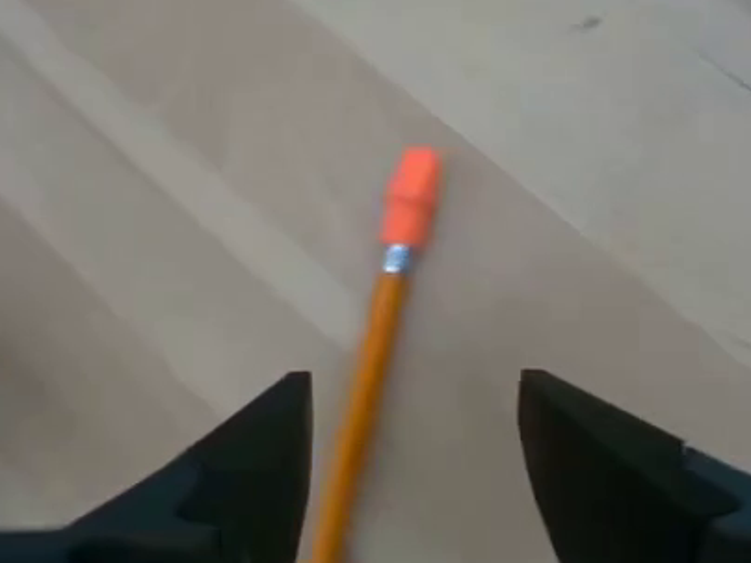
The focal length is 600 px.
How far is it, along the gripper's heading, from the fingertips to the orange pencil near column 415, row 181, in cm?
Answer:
5.5 cm.
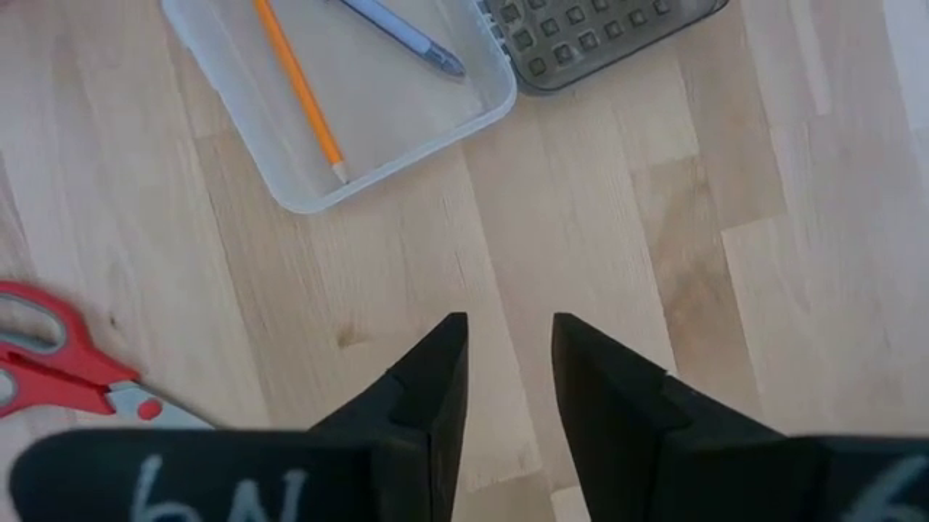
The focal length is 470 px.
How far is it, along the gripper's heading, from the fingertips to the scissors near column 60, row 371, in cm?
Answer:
10.7 cm.
